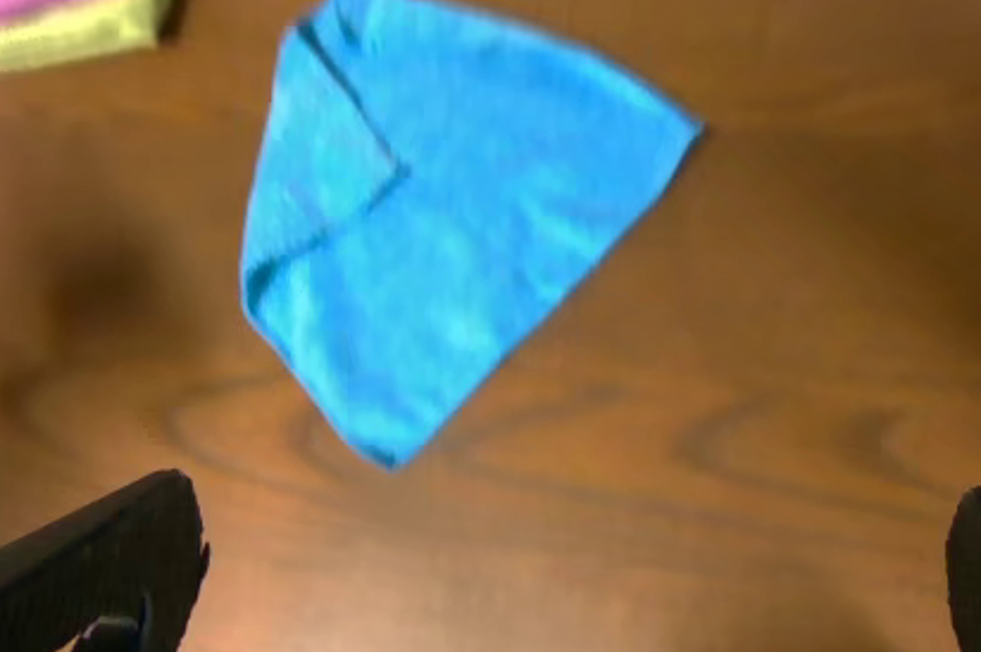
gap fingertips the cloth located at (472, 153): 44.9 cm
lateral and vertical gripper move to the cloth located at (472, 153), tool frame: left: 6.9 cm, then down: 8.1 cm
